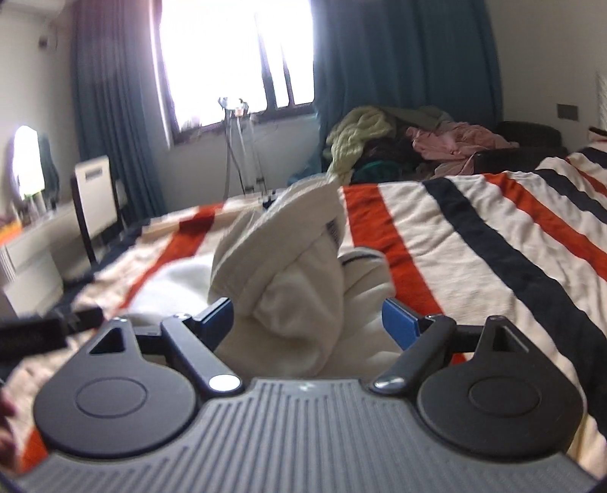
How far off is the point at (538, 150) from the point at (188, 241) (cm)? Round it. ~156cm.
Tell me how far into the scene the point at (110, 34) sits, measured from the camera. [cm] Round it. ~134cm.
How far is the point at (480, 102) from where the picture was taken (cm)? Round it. ~167cm.
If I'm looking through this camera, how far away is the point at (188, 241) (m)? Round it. ~0.64m.
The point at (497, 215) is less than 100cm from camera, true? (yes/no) Yes.
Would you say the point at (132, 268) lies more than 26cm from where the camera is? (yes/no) Yes.
